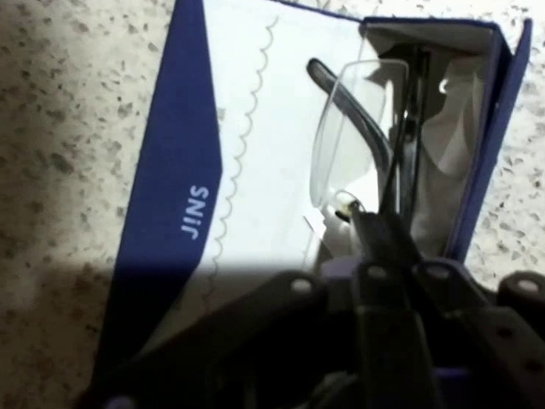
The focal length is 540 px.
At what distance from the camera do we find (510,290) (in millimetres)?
119

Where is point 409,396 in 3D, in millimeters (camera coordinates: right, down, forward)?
(20, 28, 80)

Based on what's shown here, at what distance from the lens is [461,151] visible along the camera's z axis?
0.602 ft

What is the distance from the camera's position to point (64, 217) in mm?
214

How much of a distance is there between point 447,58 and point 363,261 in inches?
3.68

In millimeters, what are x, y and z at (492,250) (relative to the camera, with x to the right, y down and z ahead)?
(82, 17, 203)

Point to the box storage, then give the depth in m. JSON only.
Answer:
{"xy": [176, 156], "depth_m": 0.203}

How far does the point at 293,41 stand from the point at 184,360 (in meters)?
0.133

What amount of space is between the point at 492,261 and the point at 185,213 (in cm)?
11.6

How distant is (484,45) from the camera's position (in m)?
0.172

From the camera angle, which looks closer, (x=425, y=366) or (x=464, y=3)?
(x=425, y=366)

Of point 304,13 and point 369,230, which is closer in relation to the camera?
point 369,230

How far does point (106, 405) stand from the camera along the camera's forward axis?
8.7cm

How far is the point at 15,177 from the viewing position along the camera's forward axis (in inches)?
8.41

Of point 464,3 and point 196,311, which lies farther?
point 196,311

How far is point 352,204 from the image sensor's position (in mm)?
201

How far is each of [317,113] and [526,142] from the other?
0.251 feet

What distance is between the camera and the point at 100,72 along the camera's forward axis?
7.99 inches
